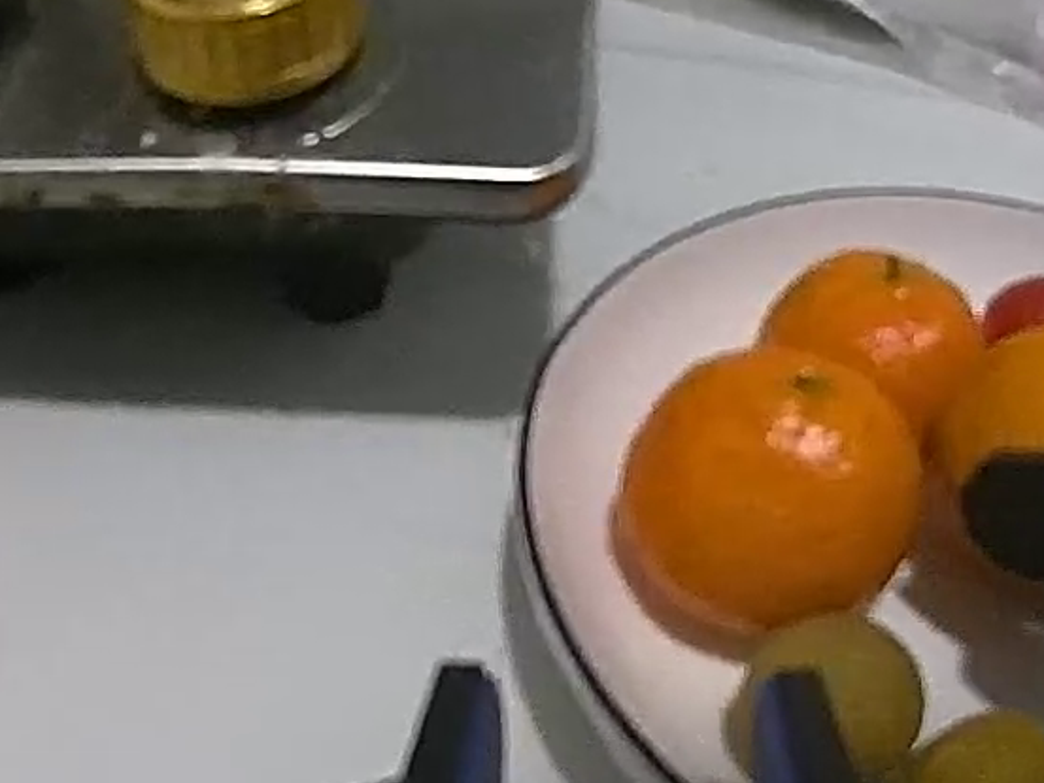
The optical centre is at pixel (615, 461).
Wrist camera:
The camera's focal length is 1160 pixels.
Give three numbers, x, y, z, in cm: the position of the large orange mandarin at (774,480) relative to the camera, with axes x right, y down, z forward. [2.2, 0.9, 15.5]
